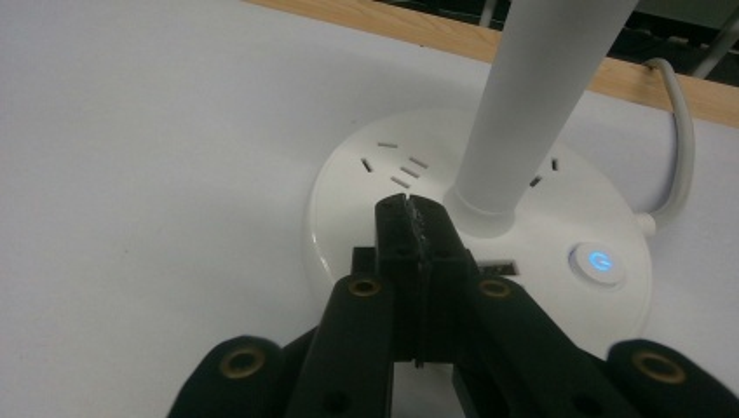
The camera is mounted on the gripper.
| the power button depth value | 115mm. |
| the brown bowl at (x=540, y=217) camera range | Not visible. |
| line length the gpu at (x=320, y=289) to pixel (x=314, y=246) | Not visible. |
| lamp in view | 1. |
